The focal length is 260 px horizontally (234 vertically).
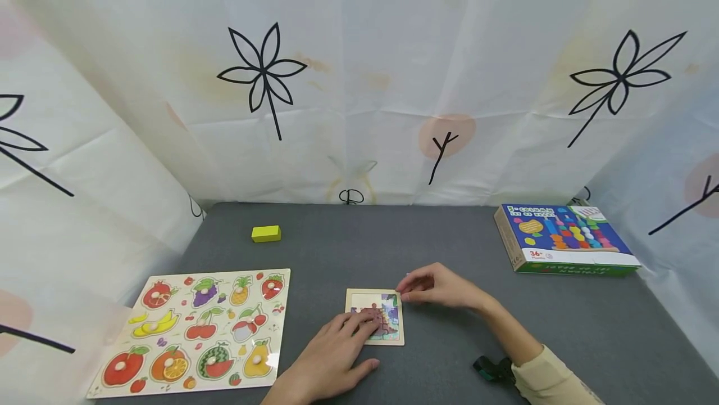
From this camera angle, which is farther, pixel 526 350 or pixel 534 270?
pixel 534 270

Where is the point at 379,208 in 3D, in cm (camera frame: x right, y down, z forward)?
(5.0, 2.0, 71.4)

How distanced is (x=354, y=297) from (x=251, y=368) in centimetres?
21.4

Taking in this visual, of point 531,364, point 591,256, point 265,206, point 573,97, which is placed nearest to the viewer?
point 531,364

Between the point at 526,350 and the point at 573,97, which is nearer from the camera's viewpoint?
the point at 526,350

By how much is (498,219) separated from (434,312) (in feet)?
1.006

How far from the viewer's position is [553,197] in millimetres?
666

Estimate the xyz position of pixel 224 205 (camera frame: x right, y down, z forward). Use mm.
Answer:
(-380, 12, 731)

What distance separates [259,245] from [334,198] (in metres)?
0.229

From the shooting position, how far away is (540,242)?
551mm

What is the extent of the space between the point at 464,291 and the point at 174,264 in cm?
60.4

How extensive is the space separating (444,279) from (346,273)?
0.688 ft

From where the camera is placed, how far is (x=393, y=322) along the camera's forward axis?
0.493 meters

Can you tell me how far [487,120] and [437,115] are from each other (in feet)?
0.325

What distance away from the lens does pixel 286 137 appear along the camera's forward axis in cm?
55.3

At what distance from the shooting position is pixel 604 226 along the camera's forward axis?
22.91 inches

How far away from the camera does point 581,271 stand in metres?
0.539

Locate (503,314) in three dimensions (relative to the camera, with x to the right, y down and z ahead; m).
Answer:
(0.209, 0.183, 0.387)

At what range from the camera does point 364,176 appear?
25.37 inches

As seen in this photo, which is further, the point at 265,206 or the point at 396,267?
the point at 265,206

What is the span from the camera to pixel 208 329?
19.16 inches

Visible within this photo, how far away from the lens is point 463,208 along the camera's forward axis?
27.75 inches

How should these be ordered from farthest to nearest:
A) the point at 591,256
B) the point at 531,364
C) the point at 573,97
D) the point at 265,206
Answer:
the point at 265,206
the point at 591,256
the point at 573,97
the point at 531,364
